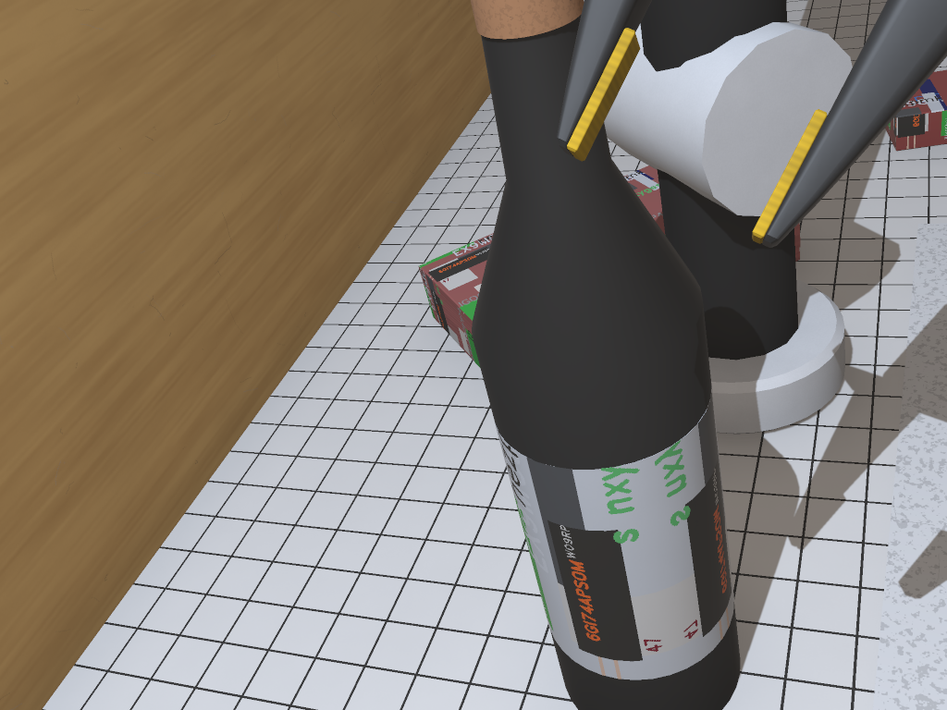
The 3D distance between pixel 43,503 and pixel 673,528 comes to 31.0cm.
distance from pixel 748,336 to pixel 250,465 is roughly 29.7cm
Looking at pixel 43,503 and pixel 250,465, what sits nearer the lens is pixel 43,503.
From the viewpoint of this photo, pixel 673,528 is 35.0cm away.
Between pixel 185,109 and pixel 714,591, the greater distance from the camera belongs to pixel 185,109.
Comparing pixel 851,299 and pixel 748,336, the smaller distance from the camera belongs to pixel 748,336.
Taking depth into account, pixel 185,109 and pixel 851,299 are 40.4cm apart.
